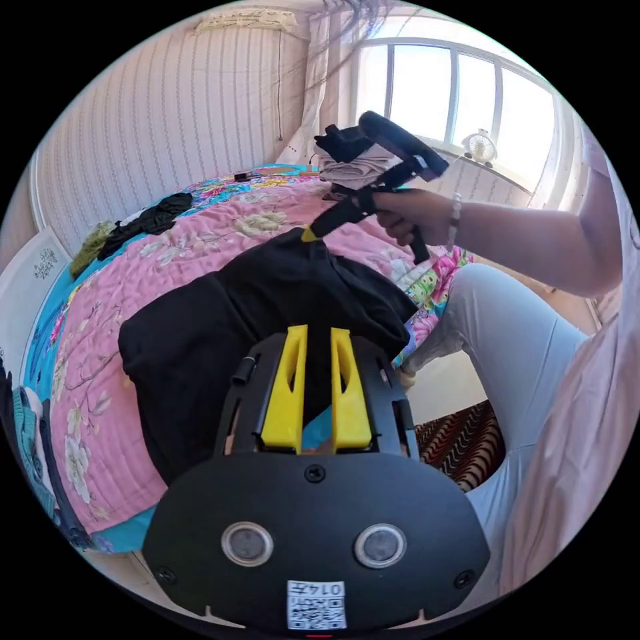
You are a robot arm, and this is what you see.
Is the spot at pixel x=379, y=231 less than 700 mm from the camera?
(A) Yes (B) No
A
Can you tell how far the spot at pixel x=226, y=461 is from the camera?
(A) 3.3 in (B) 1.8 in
B
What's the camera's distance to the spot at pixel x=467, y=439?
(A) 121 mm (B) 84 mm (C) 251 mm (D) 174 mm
C
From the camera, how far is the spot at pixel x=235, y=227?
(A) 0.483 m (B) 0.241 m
A
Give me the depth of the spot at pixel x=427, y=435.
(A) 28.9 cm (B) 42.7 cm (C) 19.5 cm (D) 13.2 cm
B
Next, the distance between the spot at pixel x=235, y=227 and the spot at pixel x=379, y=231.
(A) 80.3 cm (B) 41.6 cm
B
